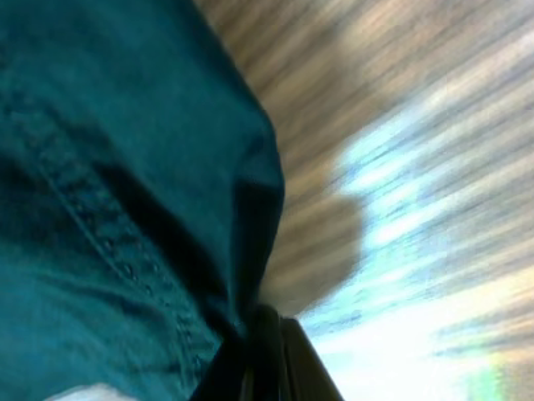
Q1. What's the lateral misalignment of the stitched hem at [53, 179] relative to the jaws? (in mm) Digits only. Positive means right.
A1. -59

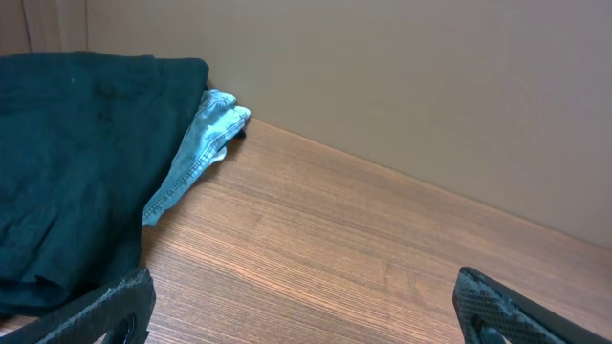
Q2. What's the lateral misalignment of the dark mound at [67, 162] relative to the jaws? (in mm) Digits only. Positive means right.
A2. -201

